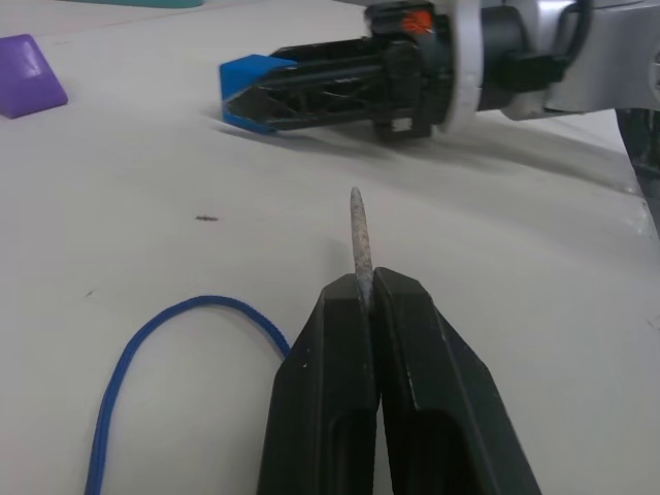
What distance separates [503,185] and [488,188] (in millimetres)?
11

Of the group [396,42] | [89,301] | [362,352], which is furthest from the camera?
[396,42]

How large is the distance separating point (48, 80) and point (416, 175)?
7.30 inches

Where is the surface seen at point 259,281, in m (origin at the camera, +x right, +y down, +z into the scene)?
(-0.022, 0.011, 0.128)

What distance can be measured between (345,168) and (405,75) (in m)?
0.047

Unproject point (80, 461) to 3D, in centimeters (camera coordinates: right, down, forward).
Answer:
(-5.2, 4.5, 8.4)

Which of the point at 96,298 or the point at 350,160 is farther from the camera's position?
the point at 350,160

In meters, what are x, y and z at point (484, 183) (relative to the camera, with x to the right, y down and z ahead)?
(0.075, -0.031, 0.197)

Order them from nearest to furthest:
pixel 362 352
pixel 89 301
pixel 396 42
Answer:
1. pixel 362 352
2. pixel 89 301
3. pixel 396 42

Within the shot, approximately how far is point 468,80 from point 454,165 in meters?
0.045

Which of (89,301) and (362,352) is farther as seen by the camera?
(89,301)

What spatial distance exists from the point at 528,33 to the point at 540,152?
0.261 ft

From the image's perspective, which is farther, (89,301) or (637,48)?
(637,48)

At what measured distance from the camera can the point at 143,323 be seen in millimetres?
111

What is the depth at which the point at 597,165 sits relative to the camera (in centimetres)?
23.2

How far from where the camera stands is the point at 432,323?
2.80 inches

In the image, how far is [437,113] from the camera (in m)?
0.191

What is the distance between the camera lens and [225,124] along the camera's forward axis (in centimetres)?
21.2

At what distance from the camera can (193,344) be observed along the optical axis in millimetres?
108

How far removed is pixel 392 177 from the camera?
18.9 centimetres

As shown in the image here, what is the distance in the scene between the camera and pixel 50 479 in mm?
81

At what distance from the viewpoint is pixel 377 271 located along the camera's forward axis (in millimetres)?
93

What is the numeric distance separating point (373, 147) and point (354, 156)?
0.050ft
